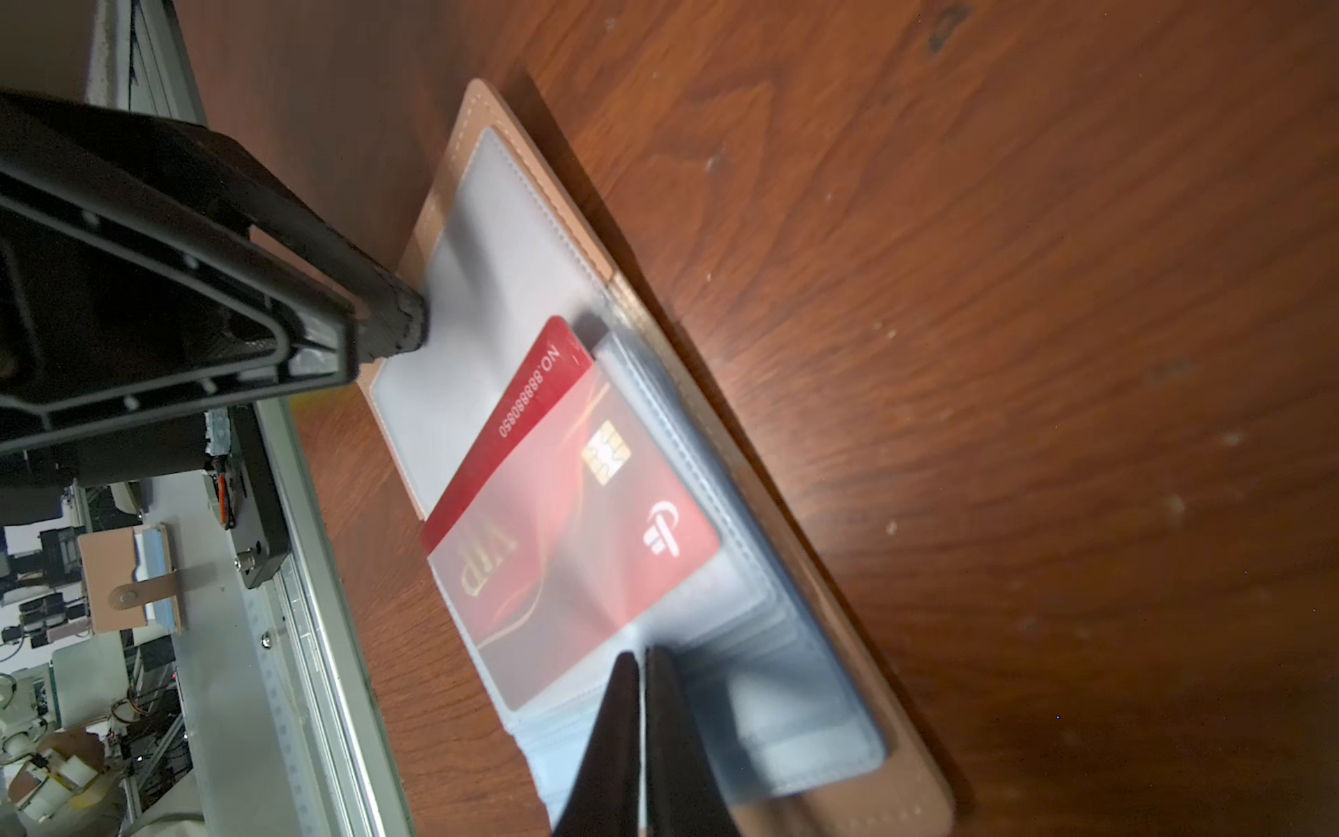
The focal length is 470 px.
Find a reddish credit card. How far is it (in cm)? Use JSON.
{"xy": [555, 361], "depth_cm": 10.1}
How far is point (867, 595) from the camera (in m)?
0.075
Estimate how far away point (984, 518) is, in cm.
6.4
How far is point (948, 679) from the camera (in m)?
0.070
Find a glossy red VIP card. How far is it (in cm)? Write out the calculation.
Pixel: (583, 533)
Edge pixels: (499, 466), (622, 627)
Apparent size = sqrt((622 - 499)**2 + (627 - 466)**2) = 203 px
Physical size ~ 4.7 cm
Distance = focal length * physical size / apparent size = 470 * 4.7 / 203 = 10.9 cm
